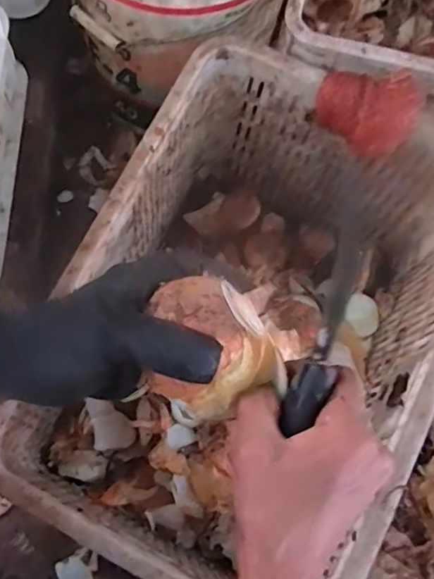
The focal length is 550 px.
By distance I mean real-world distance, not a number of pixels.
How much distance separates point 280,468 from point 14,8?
2.316 feet

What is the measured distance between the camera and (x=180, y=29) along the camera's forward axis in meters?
0.671

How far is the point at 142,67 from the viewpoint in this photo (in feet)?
2.392

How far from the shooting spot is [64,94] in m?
0.835

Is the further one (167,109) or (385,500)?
(167,109)

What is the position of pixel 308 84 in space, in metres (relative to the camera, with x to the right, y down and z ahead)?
(0.090, -0.211, 0.624)

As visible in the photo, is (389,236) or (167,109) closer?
(167,109)

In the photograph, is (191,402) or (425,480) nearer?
(191,402)

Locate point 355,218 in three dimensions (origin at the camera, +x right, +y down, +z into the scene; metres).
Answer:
(0.178, -0.090, 0.786)

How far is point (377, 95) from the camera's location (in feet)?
1.998

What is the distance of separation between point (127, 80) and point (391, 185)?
37.3 cm

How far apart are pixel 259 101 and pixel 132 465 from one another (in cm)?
46.5

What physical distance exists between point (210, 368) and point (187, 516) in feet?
1.295

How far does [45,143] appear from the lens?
74.8cm

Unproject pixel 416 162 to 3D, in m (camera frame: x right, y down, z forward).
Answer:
(0.211, -0.134, 0.658)

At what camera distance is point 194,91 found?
0.623 m

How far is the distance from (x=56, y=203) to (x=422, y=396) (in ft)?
1.907

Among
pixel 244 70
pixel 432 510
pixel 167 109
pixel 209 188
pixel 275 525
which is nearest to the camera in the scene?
pixel 275 525

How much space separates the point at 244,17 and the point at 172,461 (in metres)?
0.520

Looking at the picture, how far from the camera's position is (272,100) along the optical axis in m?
0.667

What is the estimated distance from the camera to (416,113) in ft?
1.957

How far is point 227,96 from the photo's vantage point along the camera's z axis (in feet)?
2.264

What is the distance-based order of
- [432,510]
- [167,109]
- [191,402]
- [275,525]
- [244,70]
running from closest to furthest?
[275,525] → [191,402] → [167,109] → [244,70] → [432,510]
